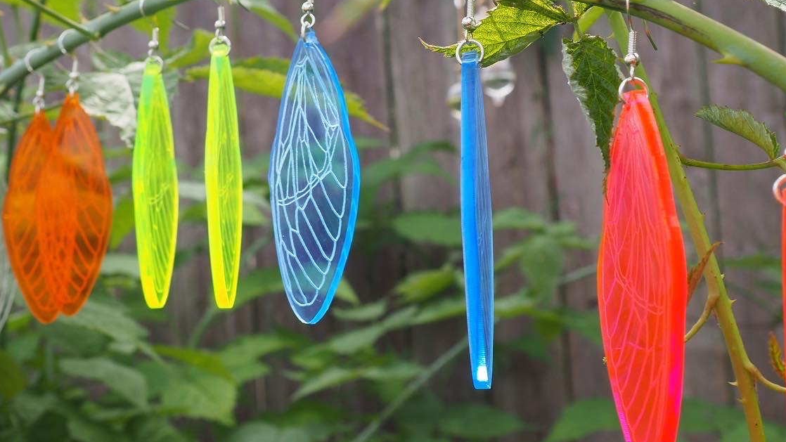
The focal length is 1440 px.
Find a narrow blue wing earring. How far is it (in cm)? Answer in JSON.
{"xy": [477, 202], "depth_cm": 22.9}
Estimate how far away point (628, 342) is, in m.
0.218
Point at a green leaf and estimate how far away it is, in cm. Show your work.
Pixel: (512, 26)
Edges: (431, 50), (562, 7)
Span in the image = sqrt((562 - 431)**2 + (50 - 7)**2) = 138 px
Real span ~ 2.1 cm
Depth = focal length * real span / span in the image = 1440 * 2.1 / 138 = 21.9 cm
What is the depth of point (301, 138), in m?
0.258
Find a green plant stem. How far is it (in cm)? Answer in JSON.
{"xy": [725, 318], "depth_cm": 20.6}
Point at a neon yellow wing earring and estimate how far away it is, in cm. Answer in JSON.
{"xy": [223, 169], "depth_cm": 25.5}
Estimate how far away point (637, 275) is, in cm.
21.5
